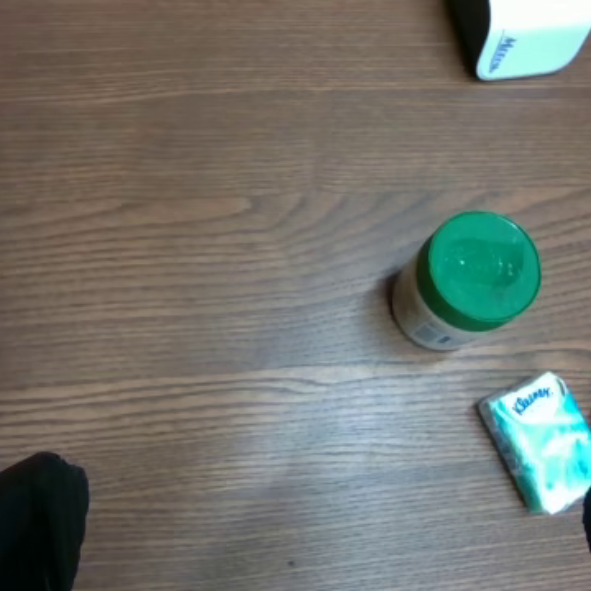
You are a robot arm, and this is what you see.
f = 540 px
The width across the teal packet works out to 6 centimetres.
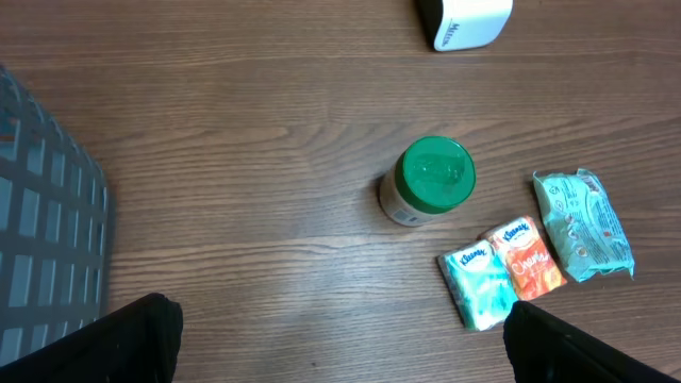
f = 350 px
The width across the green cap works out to 7 centimetres.
